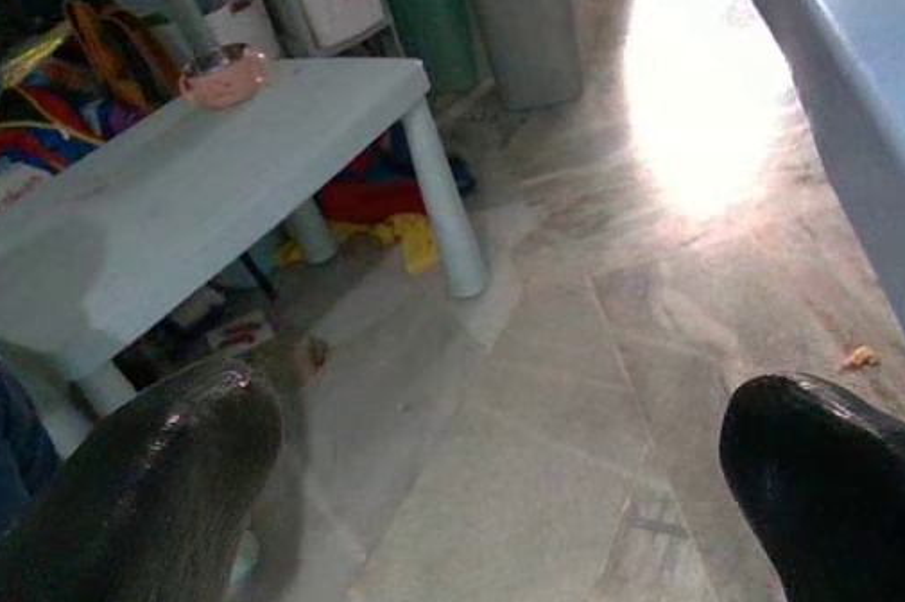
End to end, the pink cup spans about 154 mm.
